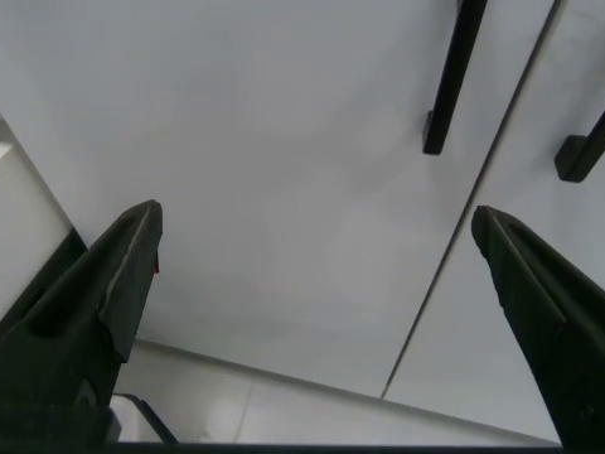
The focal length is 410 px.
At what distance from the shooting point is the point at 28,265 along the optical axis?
17.83 inches

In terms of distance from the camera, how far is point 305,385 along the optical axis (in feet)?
2.382

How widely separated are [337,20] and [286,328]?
42.0cm

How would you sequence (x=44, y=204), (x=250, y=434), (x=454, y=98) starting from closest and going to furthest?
(x=454, y=98)
(x=44, y=204)
(x=250, y=434)

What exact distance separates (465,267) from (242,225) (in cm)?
22.6

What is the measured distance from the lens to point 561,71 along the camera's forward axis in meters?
0.257

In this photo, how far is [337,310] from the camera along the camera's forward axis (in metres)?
0.517

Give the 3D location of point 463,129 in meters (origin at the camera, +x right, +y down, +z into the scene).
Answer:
(0.114, -0.070, 0.297)

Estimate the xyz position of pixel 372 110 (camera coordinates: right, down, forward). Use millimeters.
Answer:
(50, -84, 298)

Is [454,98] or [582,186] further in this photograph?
[582,186]

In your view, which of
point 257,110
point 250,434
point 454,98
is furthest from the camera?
point 250,434

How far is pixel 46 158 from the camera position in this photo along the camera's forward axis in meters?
0.404

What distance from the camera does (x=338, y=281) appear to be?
46.9 centimetres

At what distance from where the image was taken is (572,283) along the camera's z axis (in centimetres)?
9.2

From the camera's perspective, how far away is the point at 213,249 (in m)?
0.466

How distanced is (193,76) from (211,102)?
0.024 m

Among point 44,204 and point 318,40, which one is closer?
point 318,40

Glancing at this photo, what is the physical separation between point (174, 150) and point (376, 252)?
0.217 m

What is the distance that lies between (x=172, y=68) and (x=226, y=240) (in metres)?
0.199

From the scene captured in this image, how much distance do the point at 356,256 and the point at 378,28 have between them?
0.762 ft

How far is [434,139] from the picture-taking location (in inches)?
11.06

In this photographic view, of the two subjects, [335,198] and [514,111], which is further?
[335,198]

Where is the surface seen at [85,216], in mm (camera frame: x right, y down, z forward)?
(-251, -12, 467)
